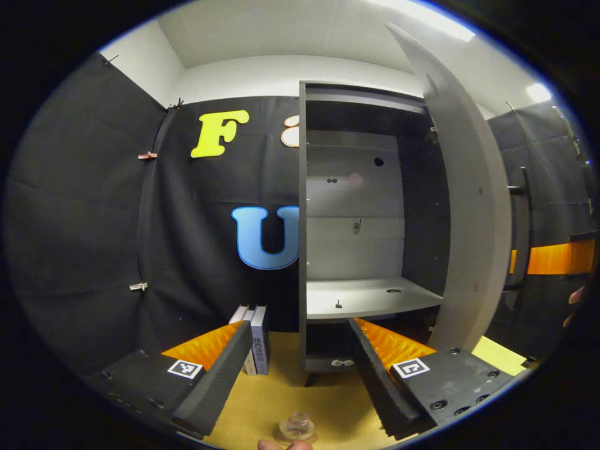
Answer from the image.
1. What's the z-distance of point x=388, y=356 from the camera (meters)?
0.081
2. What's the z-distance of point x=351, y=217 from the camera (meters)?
0.675
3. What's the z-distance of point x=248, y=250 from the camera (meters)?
0.821
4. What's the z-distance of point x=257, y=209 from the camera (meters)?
0.830
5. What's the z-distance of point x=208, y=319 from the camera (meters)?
0.800
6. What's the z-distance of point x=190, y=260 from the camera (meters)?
0.805
